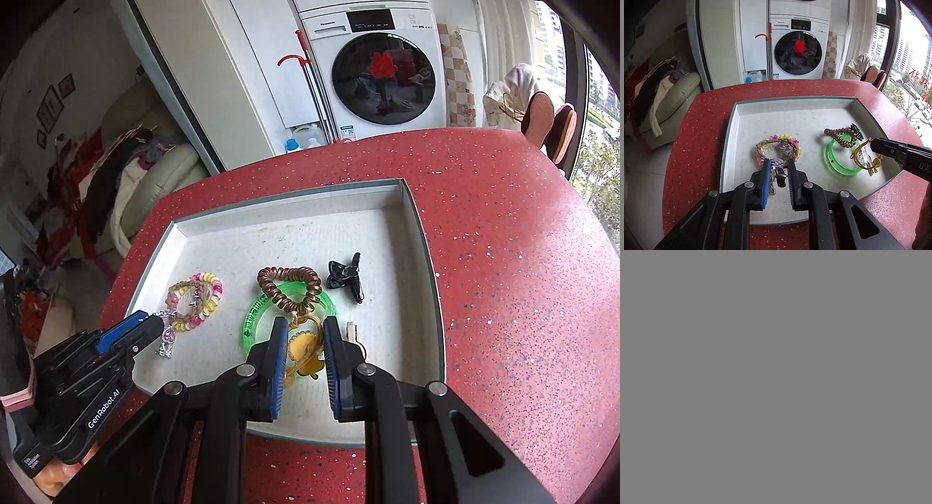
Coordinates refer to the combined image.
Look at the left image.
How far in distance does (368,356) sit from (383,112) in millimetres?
1182

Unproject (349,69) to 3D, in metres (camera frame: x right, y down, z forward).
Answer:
(0.205, -0.877, 0.791)

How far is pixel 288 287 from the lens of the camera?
0.19 meters

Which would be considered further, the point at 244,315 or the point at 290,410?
the point at 244,315

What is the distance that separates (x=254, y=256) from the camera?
9.50 inches

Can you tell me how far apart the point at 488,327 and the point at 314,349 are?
0.439 ft

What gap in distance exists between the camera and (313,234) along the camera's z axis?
237mm

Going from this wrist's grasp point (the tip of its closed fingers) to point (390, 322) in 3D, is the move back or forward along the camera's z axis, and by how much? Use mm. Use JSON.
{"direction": "forward", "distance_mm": 33}

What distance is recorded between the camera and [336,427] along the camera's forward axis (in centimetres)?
13.0

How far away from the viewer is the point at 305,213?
249 millimetres

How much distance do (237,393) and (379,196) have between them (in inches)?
8.22

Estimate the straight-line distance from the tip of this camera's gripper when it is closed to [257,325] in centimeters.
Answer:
7.2

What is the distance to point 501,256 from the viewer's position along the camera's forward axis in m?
0.16

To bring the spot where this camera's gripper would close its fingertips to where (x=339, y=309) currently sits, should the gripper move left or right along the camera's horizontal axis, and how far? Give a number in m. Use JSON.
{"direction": "right", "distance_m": 0.026}

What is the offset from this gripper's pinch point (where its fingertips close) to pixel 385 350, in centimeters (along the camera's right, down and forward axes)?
(5.6, 2.3, 2.2)

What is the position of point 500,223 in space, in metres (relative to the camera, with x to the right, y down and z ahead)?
(0.198, -0.042, 0.177)

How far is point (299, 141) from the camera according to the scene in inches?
44.38

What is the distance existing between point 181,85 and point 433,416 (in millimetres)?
1123

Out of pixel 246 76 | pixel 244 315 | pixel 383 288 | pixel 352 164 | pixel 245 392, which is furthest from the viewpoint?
pixel 246 76

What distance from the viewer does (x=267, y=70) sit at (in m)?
0.85

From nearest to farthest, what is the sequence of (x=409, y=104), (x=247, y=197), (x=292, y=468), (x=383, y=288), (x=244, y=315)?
(x=292, y=468)
(x=383, y=288)
(x=244, y=315)
(x=247, y=197)
(x=409, y=104)

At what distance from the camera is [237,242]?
264mm

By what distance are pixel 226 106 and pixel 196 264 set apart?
82.2cm

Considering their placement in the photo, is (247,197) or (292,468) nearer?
(292,468)

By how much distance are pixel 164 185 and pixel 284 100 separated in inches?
28.46

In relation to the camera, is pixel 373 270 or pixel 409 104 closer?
pixel 373 270

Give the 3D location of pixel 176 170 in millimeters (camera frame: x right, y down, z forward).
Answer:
(-527, -388, 829)
